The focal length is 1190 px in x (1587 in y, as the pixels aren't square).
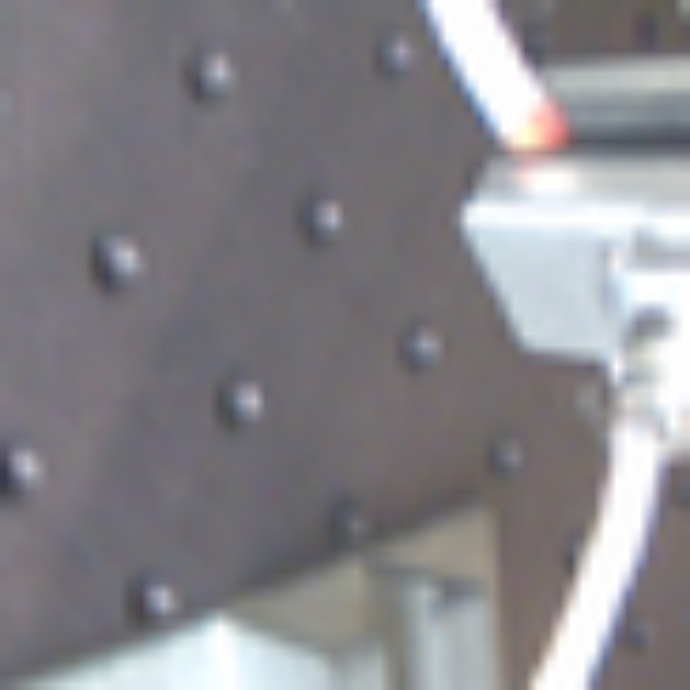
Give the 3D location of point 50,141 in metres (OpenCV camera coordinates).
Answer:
(-0.038, -0.020, 0.149)

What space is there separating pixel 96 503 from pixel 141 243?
2.7 cm

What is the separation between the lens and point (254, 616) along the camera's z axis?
168mm

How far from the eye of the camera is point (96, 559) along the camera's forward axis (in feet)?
0.509

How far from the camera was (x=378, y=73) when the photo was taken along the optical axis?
185 millimetres

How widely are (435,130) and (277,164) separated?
32 millimetres

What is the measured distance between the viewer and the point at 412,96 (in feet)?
0.620

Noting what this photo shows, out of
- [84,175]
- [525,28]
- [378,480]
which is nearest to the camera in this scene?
[84,175]

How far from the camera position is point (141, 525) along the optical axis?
0.159 m

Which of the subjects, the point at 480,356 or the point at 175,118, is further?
the point at 480,356

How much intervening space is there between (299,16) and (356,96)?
14 millimetres

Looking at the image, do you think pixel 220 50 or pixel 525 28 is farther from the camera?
pixel 525 28

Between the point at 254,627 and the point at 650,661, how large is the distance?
10.6 cm

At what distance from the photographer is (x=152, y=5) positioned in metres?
0.158

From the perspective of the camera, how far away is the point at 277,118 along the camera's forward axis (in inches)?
6.78

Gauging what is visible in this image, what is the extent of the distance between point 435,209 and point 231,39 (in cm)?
4.3

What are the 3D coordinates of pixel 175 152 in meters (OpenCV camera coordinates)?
(-0.023, -0.020, 0.161)

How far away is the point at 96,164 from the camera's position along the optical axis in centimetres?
15.4

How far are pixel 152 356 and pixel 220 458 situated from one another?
0.62 inches

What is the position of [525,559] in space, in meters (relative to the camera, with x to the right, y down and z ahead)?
(0.032, 0.029, 0.209)

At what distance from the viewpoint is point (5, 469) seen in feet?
0.494

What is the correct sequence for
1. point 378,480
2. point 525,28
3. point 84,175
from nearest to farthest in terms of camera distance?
point 84,175 < point 378,480 < point 525,28

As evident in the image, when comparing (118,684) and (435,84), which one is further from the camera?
(435,84)
